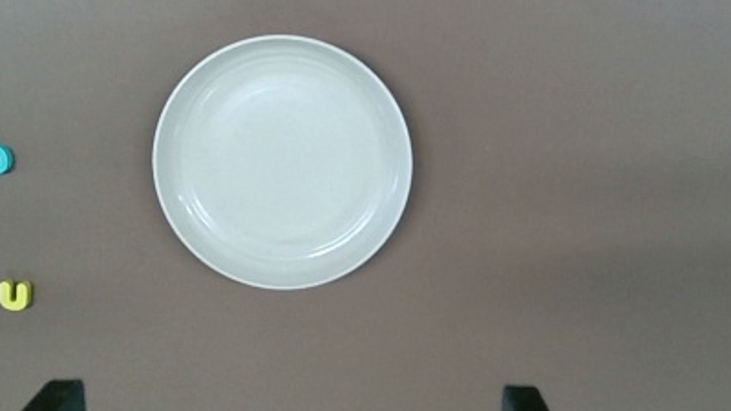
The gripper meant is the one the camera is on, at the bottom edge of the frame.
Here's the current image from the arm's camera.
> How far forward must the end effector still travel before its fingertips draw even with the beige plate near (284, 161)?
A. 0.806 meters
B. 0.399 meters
B
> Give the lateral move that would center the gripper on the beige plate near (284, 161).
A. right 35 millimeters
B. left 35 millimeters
B
